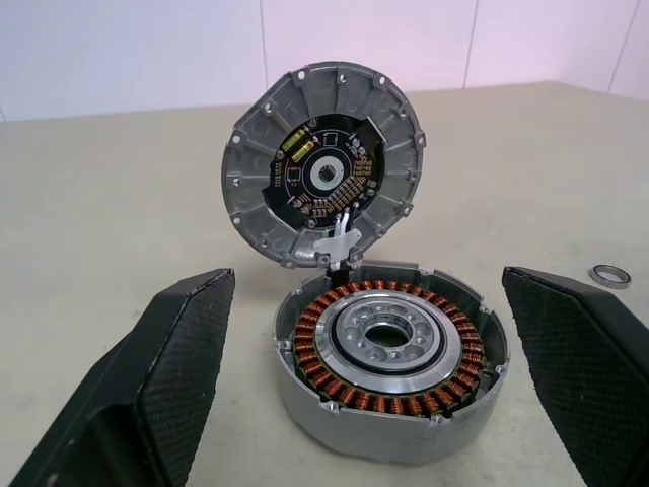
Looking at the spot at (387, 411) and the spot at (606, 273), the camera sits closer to the spot at (387, 411).
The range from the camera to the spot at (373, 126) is 17 cm.
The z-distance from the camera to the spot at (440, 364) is 15 cm.
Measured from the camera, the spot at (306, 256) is 19 cm away.
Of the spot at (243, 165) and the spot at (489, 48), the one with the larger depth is the spot at (489, 48).
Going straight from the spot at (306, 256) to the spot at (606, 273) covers 18 cm.
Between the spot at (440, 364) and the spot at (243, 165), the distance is 11 cm.
